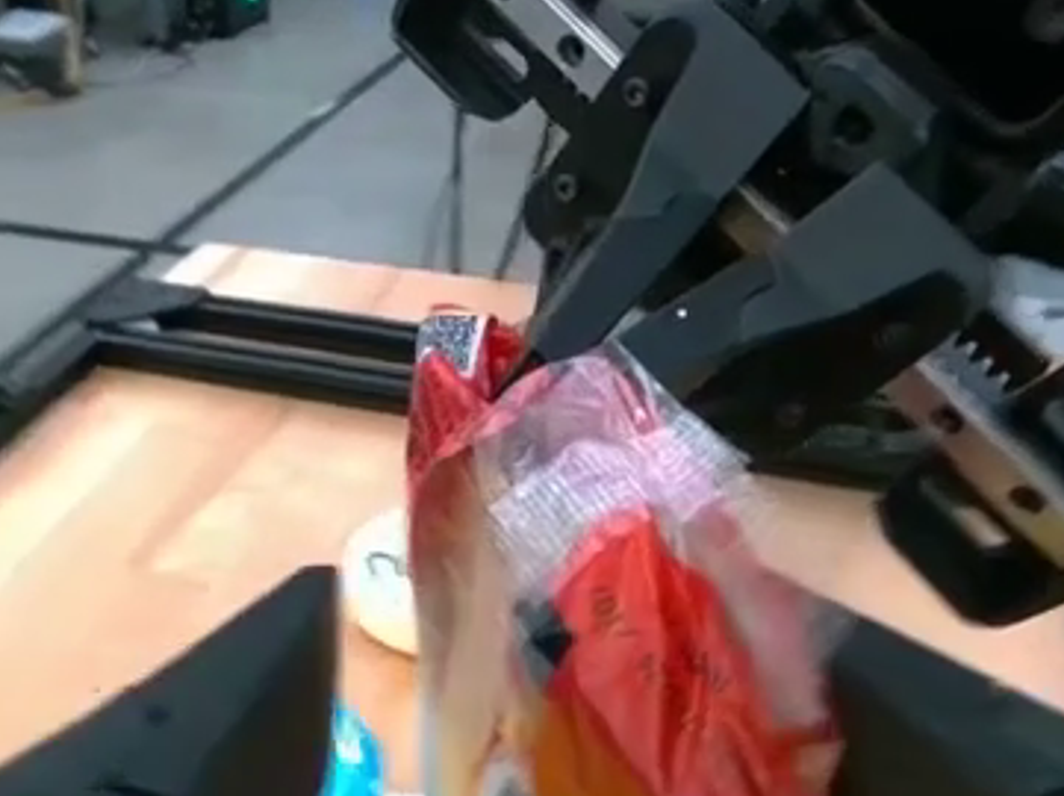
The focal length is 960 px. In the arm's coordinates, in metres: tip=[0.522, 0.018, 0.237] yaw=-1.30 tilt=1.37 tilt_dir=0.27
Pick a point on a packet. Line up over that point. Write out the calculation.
Packet: pixel (635, 661)
Spot straight below the gripper: (526, 599)
Offset right in the picture ≈ 0.008 m
Offset up in the picture ≈ -0.021 m
Picture right, in the arm's axes = (cos(yaw), sin(yaw)) = (cos(-1.30), sin(-1.30)) = (0.267, -0.964)
Picture up, in the arm's axes = (-sin(yaw), cos(yaw)) = (0.964, 0.267)
Move = offset right × picture right + offset up × picture up = 0.008 × (0.267, -0.964) + (-0.021) × (0.964, 0.267) = (-0.018, -0.013) m
New position = tip + move = (0.522, 0.018) + (-0.018, -0.013) = (0.504, 0.005) m
Distance to move = √((-0.018)² + (-0.013)²) = 0.022 m
Already lined up (within 0.02 m)? 0.022 ≥ 0.02, so no
